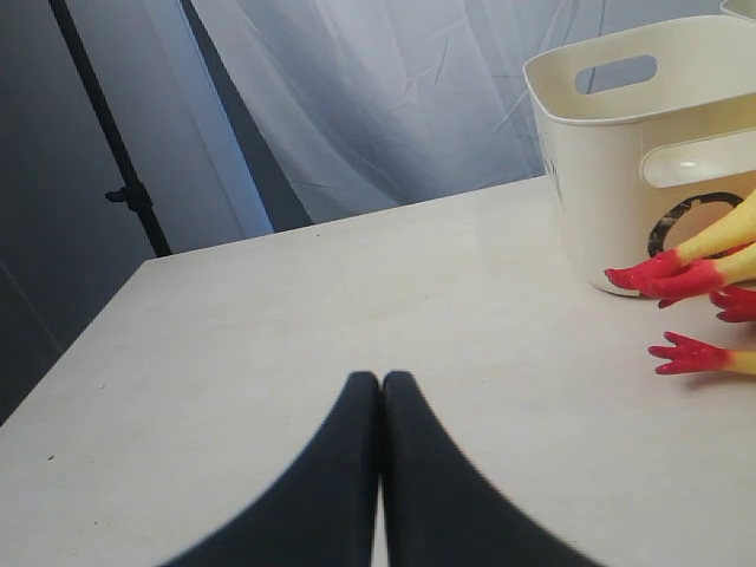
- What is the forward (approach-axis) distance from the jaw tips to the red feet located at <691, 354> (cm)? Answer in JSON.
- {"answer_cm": 19.5}
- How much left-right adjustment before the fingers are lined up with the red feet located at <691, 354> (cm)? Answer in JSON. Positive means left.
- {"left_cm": -17.9}
